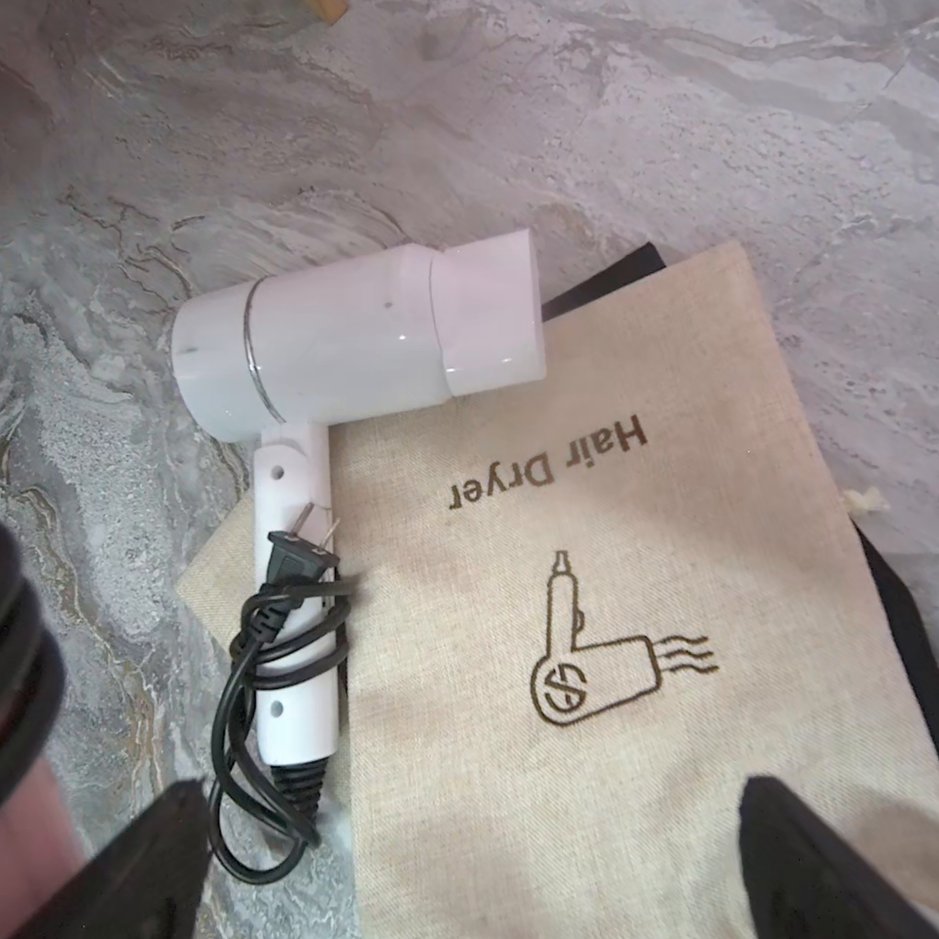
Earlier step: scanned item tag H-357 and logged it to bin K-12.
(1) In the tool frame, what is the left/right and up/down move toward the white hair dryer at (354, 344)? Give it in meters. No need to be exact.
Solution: Left 0.05 metres, then up 0.02 metres.
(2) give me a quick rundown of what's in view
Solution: A white hair dryer with a black cord wrapped around its handle lies partly on a beige fabric bag printed with "Hair Dryer" and a dryer drawing, on a grey marbled surface.
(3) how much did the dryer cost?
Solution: I can't tell the price from the photo.
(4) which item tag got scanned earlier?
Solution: The scanned item tag was H-357.
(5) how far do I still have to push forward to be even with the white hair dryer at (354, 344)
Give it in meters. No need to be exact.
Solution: Approximately 0.18 metres.
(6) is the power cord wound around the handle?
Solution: Yes, the cord is wrapped around the handle.
